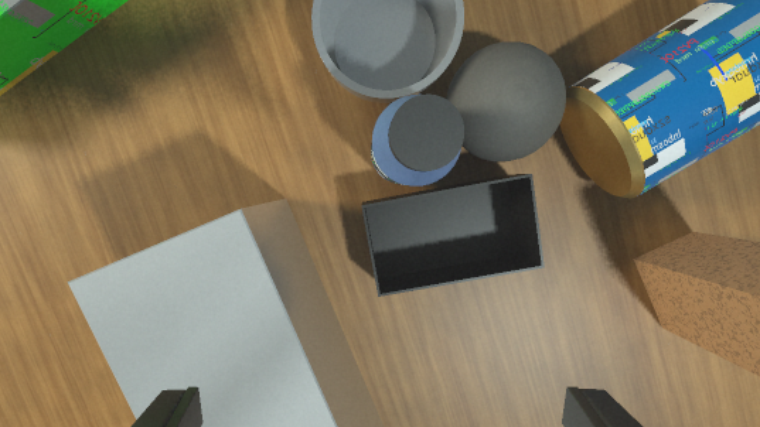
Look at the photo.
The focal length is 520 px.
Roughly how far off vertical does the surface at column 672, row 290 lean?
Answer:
0 deg
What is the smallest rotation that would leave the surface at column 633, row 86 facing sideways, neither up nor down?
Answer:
54 deg
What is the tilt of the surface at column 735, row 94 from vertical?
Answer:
77 deg
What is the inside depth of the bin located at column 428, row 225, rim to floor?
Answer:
4.8 centimetres
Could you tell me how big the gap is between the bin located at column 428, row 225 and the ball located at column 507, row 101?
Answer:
0.9 centimetres
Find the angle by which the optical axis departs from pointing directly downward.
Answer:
4 deg
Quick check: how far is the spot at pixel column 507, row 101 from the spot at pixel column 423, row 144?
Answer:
9.0 centimetres
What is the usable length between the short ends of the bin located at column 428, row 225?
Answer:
9.5 centimetres
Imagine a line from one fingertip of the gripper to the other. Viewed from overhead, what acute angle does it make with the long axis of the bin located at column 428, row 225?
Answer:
10 deg
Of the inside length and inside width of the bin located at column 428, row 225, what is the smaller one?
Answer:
5.2 centimetres
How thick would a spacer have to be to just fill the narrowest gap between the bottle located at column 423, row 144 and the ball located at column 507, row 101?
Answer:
0.7 centimetres
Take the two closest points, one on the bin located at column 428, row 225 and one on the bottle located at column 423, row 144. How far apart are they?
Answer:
0.6 centimetres
